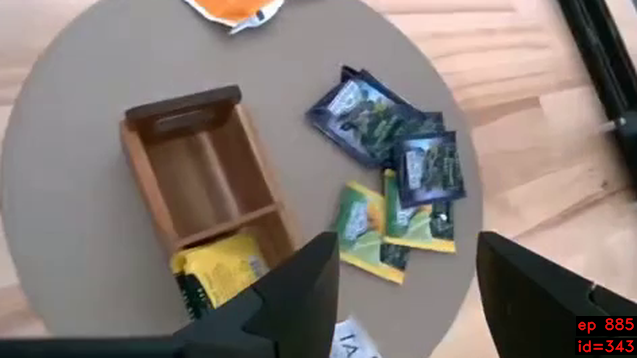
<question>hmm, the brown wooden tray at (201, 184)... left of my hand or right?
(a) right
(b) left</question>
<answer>(b) left</answer>
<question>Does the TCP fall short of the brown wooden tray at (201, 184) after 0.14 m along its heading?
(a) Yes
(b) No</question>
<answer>(a) Yes</answer>
